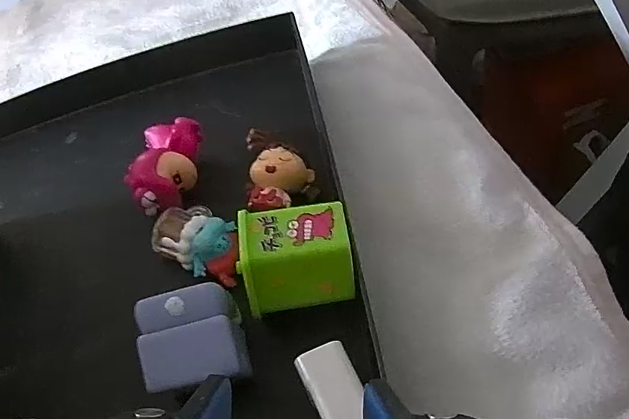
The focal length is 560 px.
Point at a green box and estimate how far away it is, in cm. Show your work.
Location: (297, 257)
Opposite edges: (237, 266), (352, 252)
Apparent span = √((352 − 237)² + (266 − 252)²) = 116 px
True span ≈ 5.1 cm
Depth = focal length × true span ÷ apparent span = 560 × 5.1 ÷ 116 = 24.6 cm
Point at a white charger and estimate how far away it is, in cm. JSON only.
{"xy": [331, 391], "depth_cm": 21.8}
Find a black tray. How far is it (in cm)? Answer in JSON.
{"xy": [132, 92], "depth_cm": 41.4}
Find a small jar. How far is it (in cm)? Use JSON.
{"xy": [200, 242], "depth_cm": 28.8}
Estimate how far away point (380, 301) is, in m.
0.26
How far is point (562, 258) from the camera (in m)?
0.25
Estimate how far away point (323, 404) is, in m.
0.21
